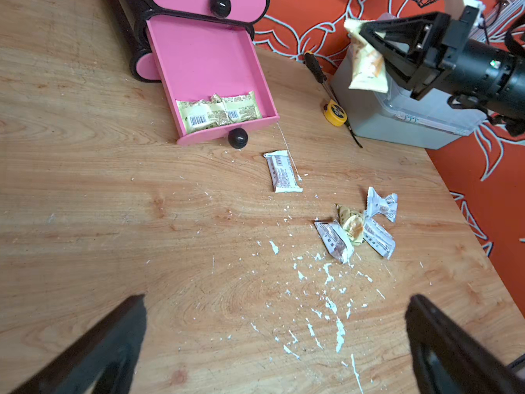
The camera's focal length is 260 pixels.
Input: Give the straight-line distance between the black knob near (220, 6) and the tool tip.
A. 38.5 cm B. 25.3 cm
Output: A
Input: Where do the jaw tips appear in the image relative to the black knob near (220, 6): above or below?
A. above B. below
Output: B
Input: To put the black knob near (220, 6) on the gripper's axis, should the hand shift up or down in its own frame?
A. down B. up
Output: B
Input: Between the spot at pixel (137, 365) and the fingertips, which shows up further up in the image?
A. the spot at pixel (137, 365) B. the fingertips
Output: B
